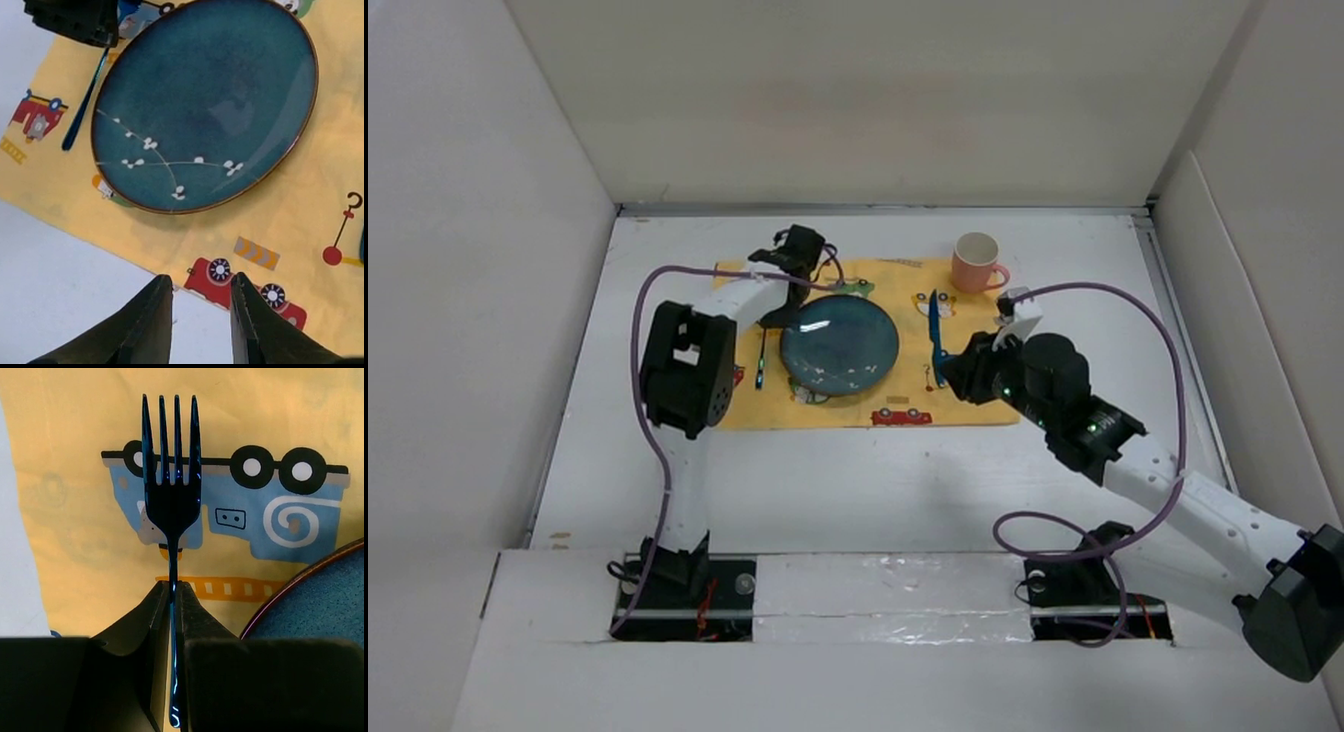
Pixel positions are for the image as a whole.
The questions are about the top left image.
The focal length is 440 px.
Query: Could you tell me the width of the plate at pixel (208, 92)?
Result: The plate at pixel (208, 92): about 0.208 m.
